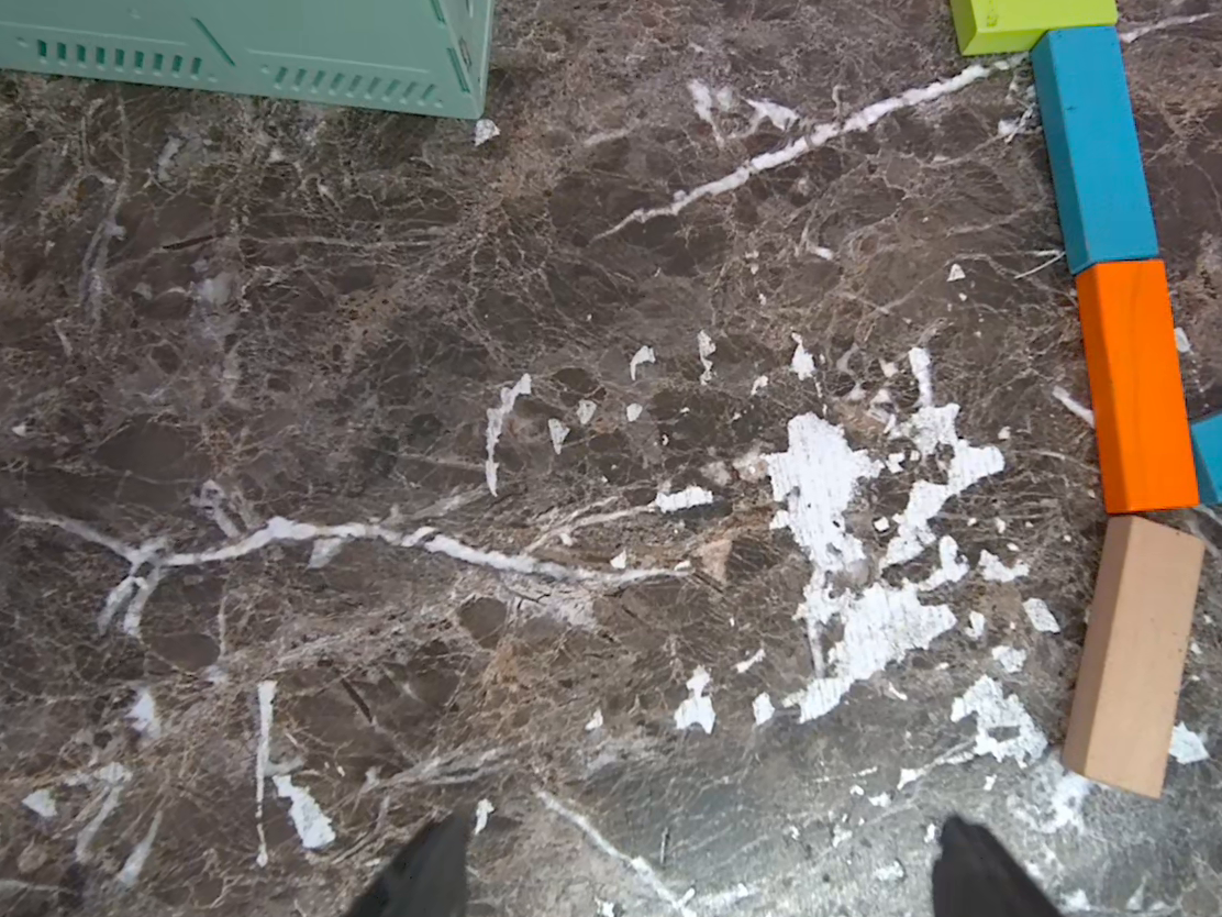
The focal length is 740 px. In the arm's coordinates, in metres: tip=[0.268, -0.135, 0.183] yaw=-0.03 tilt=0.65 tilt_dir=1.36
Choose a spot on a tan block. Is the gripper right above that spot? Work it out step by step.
Tan block: at (1133, 659)
Where the gripper would land: (636, 686)
Gap right in the picture ≈ 0.177 m
Gap up in the picture ≈ 0.007 m
Picture right, in the arm's axes = (cos(yaw), sin(yaw)) = (cos(-0.03), sin(-0.03)) = (1.000, -0.030)
Picture up, in the arm's axes = (-sin(yaw), cos(yaw)) = (0.030, 1.000)
Move = gap right × picture right + gap up × picture up = 0.177 × (1.000, -0.030) + 0.007 × (0.030, 1.000) = (0.177, 0.002) m
Target = tip + move = (0.268, -0.135) + (0.177, 0.002) = (0.445, -0.133) m
Distance to move = √(0.177² + 0.002²) = 0.177 m
Lined up (within 0.02 m)? 0.177 ≥ 0.02, so no
